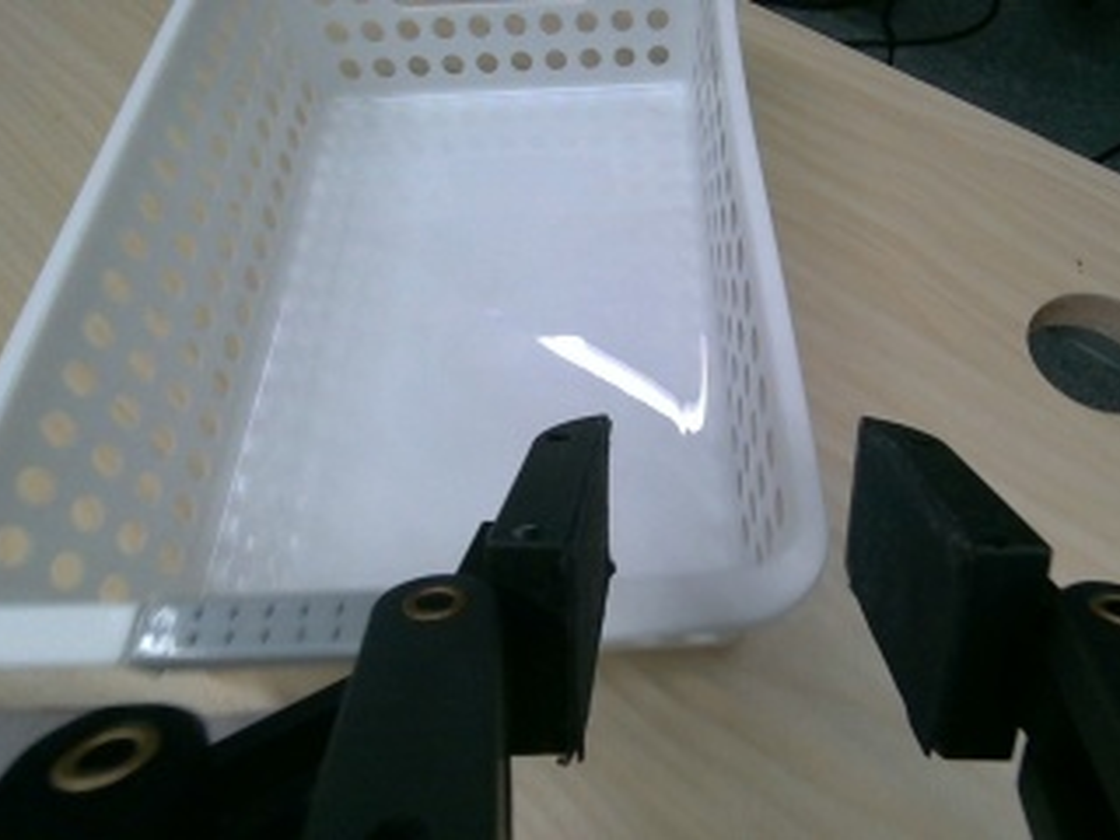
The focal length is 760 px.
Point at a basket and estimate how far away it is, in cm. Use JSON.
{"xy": [106, 351], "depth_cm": 19.5}
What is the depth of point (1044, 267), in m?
0.271
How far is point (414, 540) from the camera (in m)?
0.223
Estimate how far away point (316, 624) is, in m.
0.144
